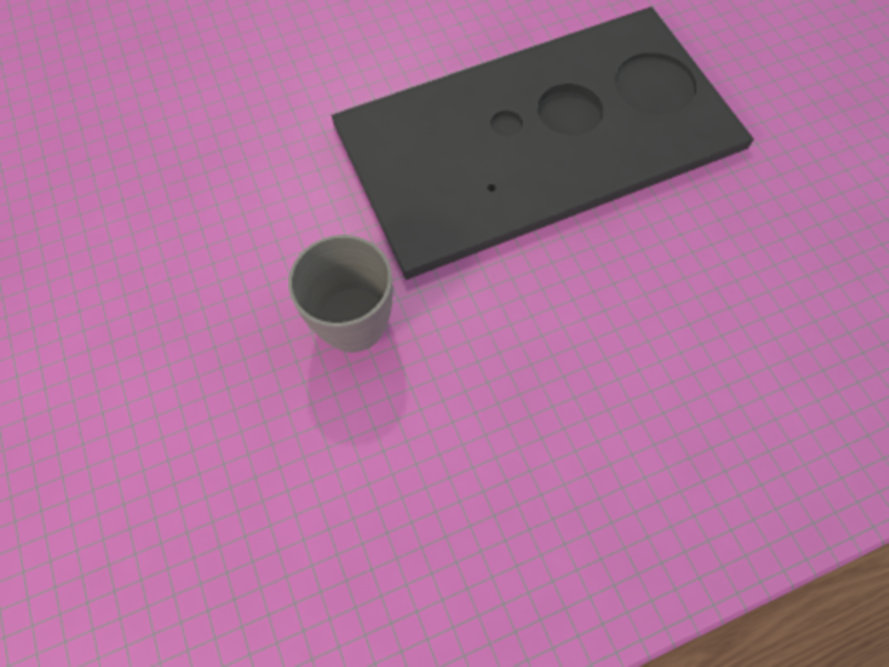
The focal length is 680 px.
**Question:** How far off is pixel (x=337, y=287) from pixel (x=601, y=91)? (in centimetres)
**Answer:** ~19 centimetres

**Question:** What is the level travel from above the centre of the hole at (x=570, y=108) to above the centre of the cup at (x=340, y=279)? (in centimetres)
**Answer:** ~18 centimetres

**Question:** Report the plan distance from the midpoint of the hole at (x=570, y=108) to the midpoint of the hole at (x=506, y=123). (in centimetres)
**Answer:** ~4 centimetres

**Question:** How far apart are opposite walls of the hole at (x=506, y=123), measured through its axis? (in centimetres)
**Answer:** ~2 centimetres

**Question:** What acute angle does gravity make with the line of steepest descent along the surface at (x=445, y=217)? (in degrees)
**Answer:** ~90 deg

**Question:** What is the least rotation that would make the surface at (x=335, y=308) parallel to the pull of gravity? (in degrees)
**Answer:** ~89 deg

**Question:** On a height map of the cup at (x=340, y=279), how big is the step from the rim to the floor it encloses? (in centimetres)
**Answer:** ~4 centimetres

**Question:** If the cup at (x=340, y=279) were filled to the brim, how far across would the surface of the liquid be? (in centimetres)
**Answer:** ~4 centimetres

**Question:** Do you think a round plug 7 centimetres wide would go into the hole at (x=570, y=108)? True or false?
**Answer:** False

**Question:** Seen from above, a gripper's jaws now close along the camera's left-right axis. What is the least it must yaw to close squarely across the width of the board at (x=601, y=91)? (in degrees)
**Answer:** ~68 deg

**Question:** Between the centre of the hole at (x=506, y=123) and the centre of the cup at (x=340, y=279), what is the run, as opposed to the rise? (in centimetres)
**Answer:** ~15 centimetres

